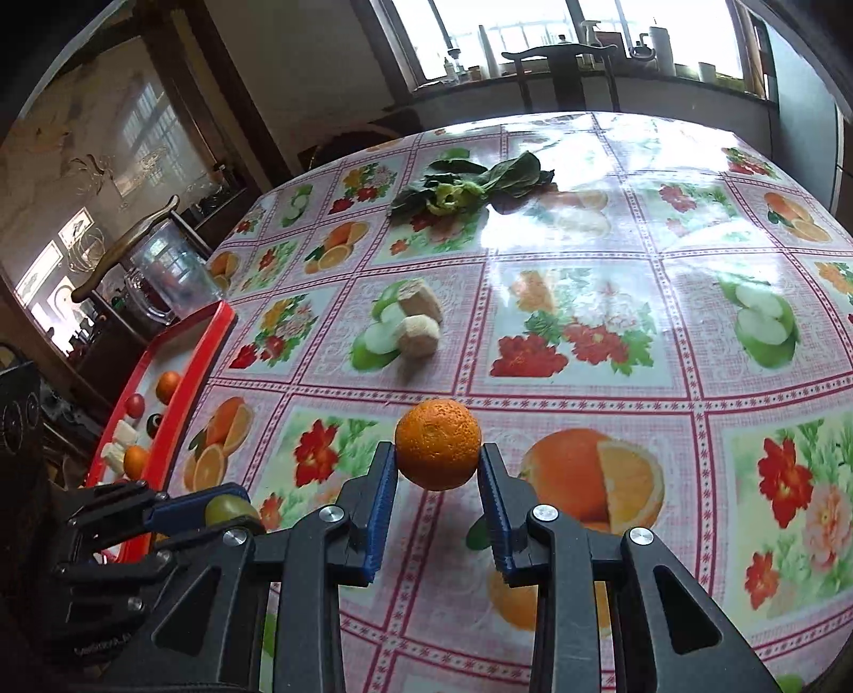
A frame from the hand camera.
Is the orange at [436, 436] narrow enough for gripper fingers that max out at 1.7 cm? -> No
If the orange at [436, 436] had to go to where the green fruit at [362, 359] is, what would the move be in the camera's left/right, up/down and forward/back directions? -> Left: 4.9 cm, up: 2.9 cm and forward: 10.4 cm
